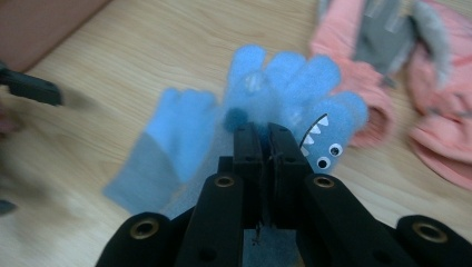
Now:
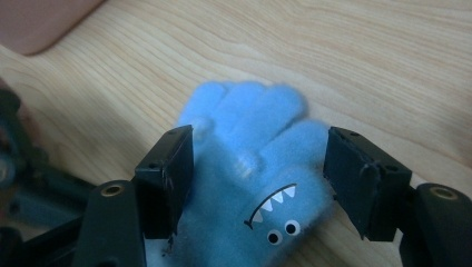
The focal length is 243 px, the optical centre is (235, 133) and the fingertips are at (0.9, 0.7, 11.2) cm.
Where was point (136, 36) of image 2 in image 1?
[102, 61]
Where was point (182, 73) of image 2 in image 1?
[141, 85]
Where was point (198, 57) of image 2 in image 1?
[150, 75]
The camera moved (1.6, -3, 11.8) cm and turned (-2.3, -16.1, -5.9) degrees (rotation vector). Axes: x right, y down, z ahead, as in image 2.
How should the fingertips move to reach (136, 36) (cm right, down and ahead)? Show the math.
Same point in image 1: (102, 61)
Lens distortion: small
Corrected for the turn = (102, 61) rotated by (2.3, 16.1, 5.9) degrees = (187, 49)
Disparity in x = 187 - 136 = 51 px
Pixels from centre = 187 - 235 = -48 px
Depth = (focal length · move right - pixels from centre · move ahead) / disparity = (243 · 1.6 - (-48) · 11.8) / 51 = (388.8 - (-566.4)) / 51 = 955.2 / 51 = 18.7 cm
Right of the camera = (x - centre x) · depth / focal length = (136 - 235) · 18.7 / 243 = -7.6 cm
Down from the camera = (y - centre y) · depth / focal length = (36 - 133) · 18.7 / 243 = -7.5 cm
Offset = (right, down, depth) - fingertips = (-7.6, -7.5, 18.7) - (0.9, 0.7, 11.2) = (-8.5, -8.2, 7.5) cm
Would the fingertips close on that exact spot? no
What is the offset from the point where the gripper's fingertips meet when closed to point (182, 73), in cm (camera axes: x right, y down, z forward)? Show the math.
Same point in image 1: (141, 85)
Lens distortion: small
Corrected for the turn = (141, 85) rotated by (2.3, 16.1, 5.9) degrees = (218, 72)
Disparity in x = 218 - 182 = 36 px
Pixels from centre = 218 - 235 = -17 px
Depth = (focal length · move right - pixels from centre · move ahead) / disparity = (243 · 1.6 - (-17) · 11.8) / 36 = (388.8 - (-200.6)) / 36 = 589.4 / 36 = 16.4 cm
Right of the camera = (x - centre x) · depth / focal length = (182 - 235) · 16.4 / 243 = -3.6 cm
Down from the camera = (y - centre y) · depth / focal length = (73 - 133) · 16.4 / 243 = -4.0 cm
Offset = (right, down, depth) - fingertips = (-3.6, -4.0, 16.4) - (0.9, 0.7, 11.2) = (-4.5, -4.7, 5.2) cm
Would the fingertips close on that exact spot? no
